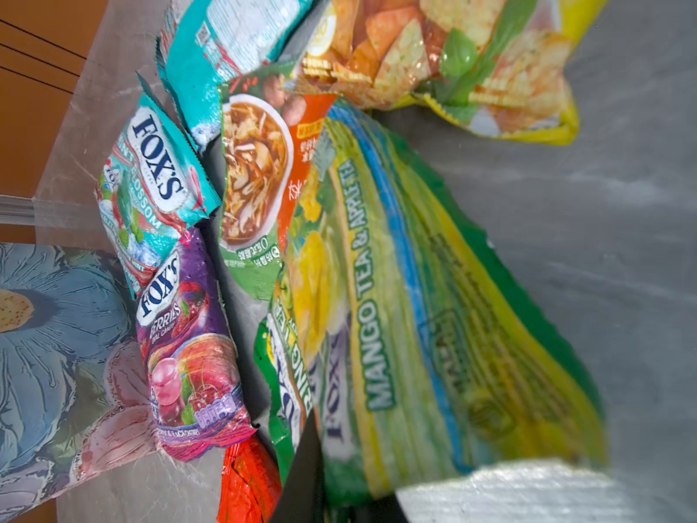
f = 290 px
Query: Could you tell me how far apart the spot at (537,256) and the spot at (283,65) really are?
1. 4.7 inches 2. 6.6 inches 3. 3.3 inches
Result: 2.
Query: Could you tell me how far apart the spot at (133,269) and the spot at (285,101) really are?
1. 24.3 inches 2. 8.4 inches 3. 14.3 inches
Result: 2.
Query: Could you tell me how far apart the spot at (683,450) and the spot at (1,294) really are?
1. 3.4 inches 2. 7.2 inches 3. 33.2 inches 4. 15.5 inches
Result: 4.
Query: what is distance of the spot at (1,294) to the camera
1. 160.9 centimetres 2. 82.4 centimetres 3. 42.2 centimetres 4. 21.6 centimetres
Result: 4.
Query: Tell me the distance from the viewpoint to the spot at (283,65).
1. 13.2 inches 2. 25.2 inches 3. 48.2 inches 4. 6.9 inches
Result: 4.
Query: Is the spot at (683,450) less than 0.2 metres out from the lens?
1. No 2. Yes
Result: 2.
